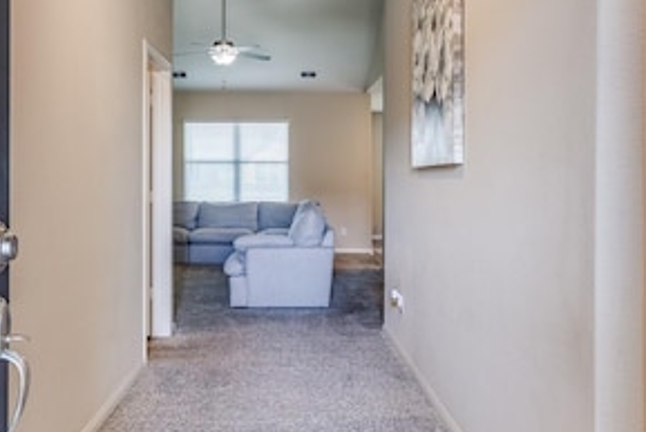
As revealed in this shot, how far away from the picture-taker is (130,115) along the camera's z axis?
3.46 meters

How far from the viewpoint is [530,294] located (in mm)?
1975

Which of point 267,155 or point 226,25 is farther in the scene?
point 267,155

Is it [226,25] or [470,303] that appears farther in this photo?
[226,25]

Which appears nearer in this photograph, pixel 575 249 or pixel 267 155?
pixel 575 249

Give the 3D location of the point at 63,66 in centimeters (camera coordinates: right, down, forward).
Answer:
(-98, -56, 235)

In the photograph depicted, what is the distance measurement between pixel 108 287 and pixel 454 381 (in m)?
1.62

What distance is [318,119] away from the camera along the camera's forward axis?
10.3 meters

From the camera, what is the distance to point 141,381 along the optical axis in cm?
352

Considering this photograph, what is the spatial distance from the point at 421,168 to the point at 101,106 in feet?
5.40

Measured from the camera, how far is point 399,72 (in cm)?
421

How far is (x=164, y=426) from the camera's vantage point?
9.47 feet

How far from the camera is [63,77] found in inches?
92.7

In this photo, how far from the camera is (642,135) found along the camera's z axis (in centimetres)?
153

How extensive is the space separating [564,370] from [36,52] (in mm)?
1848

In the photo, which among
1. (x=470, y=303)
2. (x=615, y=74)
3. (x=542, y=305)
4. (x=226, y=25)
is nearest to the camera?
(x=615, y=74)

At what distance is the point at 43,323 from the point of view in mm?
2142

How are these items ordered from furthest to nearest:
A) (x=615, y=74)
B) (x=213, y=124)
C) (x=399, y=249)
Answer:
(x=213, y=124)
(x=399, y=249)
(x=615, y=74)

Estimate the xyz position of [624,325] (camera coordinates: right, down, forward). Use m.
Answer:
(0.67, 0.24, 1.54)

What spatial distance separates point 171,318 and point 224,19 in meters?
3.80

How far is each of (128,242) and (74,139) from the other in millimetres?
1037

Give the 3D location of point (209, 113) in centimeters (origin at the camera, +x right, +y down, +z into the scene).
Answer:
(-185, -166, 1026)

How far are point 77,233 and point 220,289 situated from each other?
4142 mm
